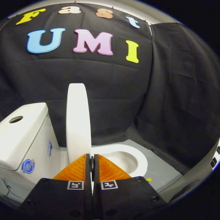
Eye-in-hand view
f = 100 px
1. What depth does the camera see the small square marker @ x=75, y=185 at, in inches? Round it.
2 inches
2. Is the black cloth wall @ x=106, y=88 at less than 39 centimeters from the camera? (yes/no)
No
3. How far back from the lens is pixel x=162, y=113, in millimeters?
1001 millimeters
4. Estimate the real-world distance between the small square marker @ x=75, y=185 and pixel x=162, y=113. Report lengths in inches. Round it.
44 inches
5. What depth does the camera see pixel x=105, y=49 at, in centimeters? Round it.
72 centimeters
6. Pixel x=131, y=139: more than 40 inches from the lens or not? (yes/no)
Yes
